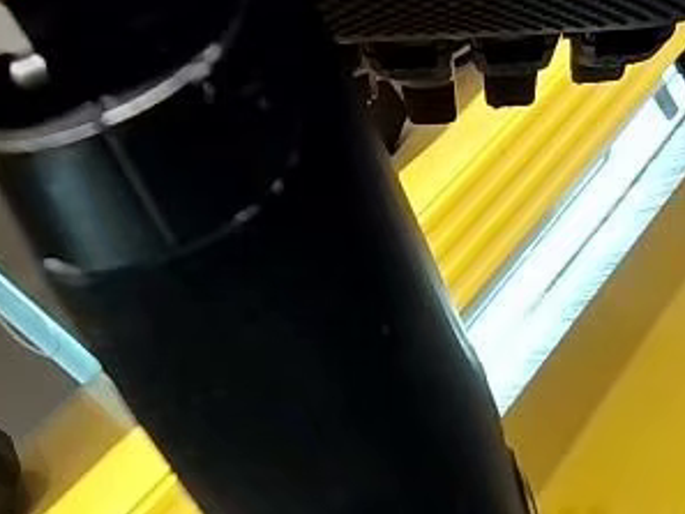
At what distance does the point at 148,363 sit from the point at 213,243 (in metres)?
0.013

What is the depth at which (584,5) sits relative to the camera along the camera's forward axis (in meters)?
0.067

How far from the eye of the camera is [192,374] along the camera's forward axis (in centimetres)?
6.3

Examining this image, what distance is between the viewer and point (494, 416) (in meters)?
0.077

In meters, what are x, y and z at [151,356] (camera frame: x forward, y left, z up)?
(0.063, 0.016, -0.009)

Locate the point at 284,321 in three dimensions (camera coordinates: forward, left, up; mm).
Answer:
(62, 5, -6)

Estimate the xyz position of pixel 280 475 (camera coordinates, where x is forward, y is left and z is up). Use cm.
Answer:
(6.7, 0.6, -2.1)

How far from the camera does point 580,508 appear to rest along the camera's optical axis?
65.5 cm

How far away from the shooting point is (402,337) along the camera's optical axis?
0.067 metres

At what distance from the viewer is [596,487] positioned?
662mm

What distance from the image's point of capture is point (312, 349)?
0.063 meters

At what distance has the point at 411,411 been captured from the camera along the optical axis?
6.7 cm

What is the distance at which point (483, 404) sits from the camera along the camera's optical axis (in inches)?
2.95
